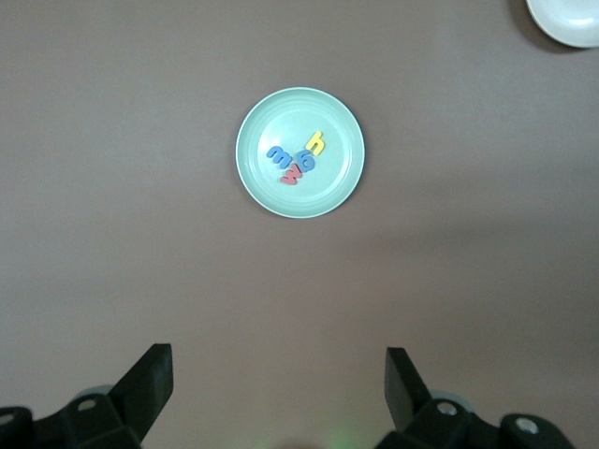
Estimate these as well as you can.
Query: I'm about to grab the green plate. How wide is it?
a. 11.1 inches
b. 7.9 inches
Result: b.
